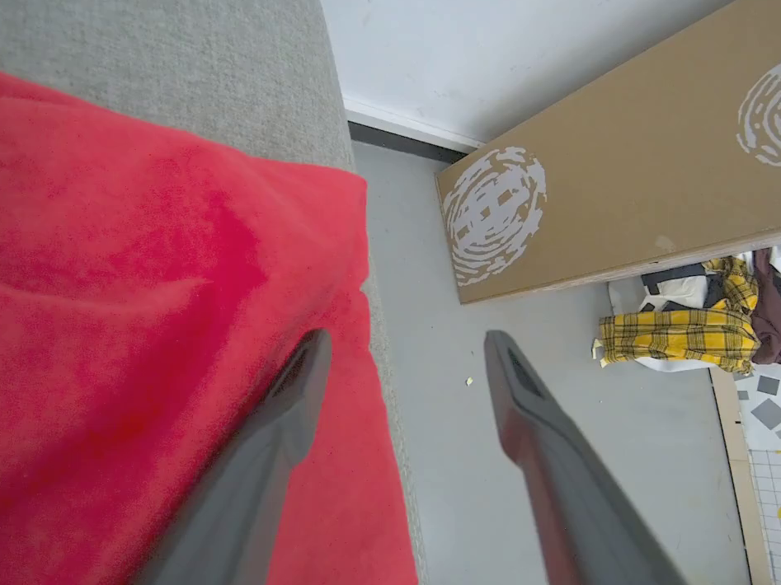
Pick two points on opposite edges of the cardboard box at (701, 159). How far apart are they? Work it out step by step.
Real span ≈ 25.3 cm
Endpoints: (674, 36), (723, 254)
Span in the image = √((723 - 674)² + (254 - 36)²) = 223 px
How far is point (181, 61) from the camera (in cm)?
14.1
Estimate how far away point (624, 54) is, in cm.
52.5
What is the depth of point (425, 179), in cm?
71.6
